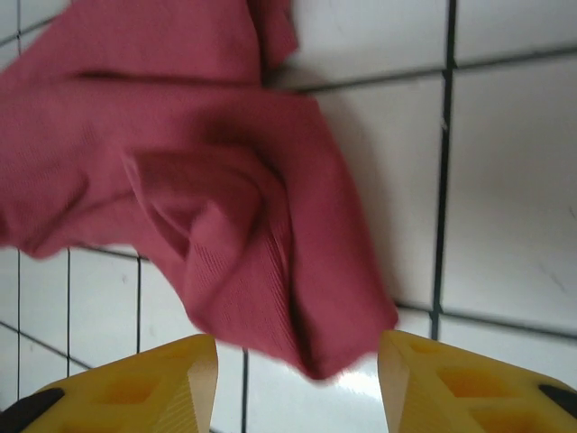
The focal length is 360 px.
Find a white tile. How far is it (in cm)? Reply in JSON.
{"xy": [511, 220], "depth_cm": 13.3}
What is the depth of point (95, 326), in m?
0.29
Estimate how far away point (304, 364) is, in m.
0.17
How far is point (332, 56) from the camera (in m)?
0.17
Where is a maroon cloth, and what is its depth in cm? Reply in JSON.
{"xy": [249, 170], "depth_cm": 15.6}
